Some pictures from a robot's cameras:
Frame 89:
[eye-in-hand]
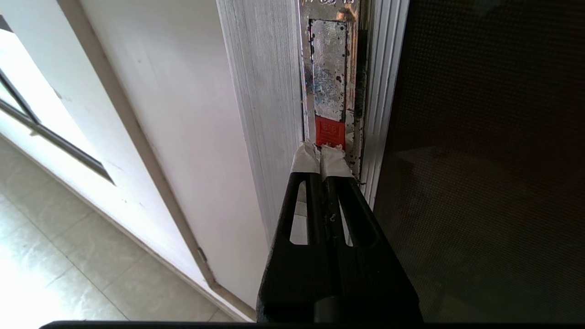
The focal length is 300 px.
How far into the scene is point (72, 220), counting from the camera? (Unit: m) 1.94 metres.
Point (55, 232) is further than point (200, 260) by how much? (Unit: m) 0.74 metres.
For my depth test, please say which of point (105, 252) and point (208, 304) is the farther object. Point (105, 252).
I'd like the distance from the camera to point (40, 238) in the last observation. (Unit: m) 1.88 metres.
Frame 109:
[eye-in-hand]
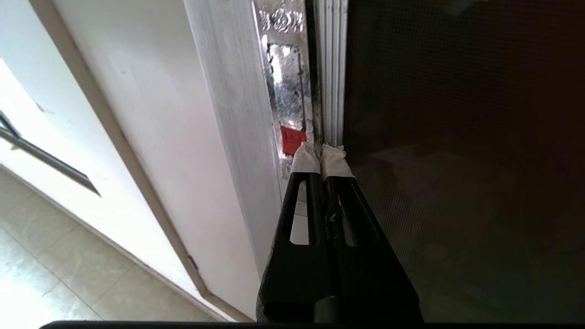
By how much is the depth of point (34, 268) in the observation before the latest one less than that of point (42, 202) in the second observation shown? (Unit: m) 0.41 metres.
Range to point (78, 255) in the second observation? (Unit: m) 1.77 metres.
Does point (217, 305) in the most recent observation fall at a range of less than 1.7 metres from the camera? Yes.
